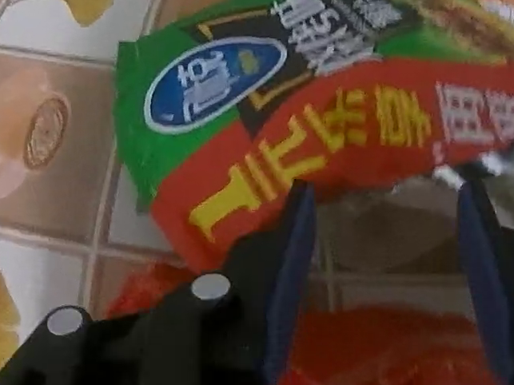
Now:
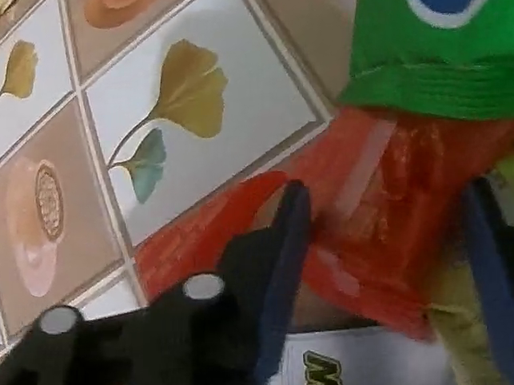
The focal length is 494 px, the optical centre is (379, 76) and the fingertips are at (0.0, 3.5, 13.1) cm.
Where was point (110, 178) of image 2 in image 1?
[120, 171]
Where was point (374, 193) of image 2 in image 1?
[375, 380]
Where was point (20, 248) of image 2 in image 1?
out of view
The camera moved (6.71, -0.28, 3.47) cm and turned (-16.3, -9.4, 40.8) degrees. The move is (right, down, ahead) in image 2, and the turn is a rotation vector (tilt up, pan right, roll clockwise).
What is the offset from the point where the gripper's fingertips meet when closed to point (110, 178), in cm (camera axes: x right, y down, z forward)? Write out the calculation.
Same point in image 1: (120, 171)
Lens distortion: too large to triangulate
Depth by eye ≈ 18.6 cm
Right of the camera ≈ -11.6 cm
Down from the camera ≈ 4.4 cm
Offset = (right, down, depth) - fingertips = (-11.6, 4.4, 18.6) - (0.0, 3.5, 13.1) = (-11.6, 0.9, 5.5) cm
If I closed now, would that point be between the fingertips? no
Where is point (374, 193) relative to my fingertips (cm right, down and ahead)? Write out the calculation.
Same point in image 1: (375, 380)
Lens distortion: too large to triangulate
Depth by eye ≈ 11.1 cm
Right of the camera = (x - centre x) · depth / focal length = (374 - 379) · 11.1 / 494 = -0.1 cm
Down from the camera = (y - centre y) · depth / focal length = (193 - 76) · 11.1 / 494 = 2.6 cm
Offset = (right, down, depth) - fingertips = (-0.1, 2.6, 11.1) - (0.0, 3.5, 13.1) = (-0.1, -0.9, -2.0) cm
If I closed now, would that point be between the fingertips? maybe
